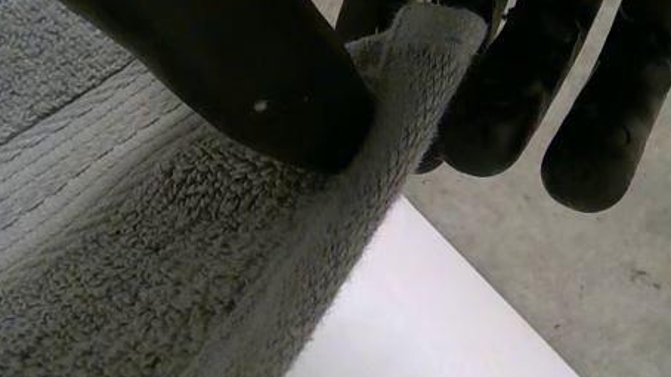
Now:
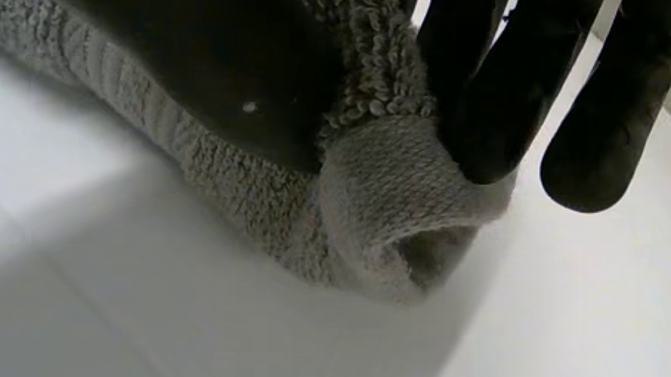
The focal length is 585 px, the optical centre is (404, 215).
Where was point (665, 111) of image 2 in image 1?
out of view
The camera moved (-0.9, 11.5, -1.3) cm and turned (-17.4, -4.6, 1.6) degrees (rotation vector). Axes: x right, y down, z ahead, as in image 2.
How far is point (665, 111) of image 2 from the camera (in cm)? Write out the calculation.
In image 1: out of view, so can't triangulate
Depth ≈ 55.6 cm
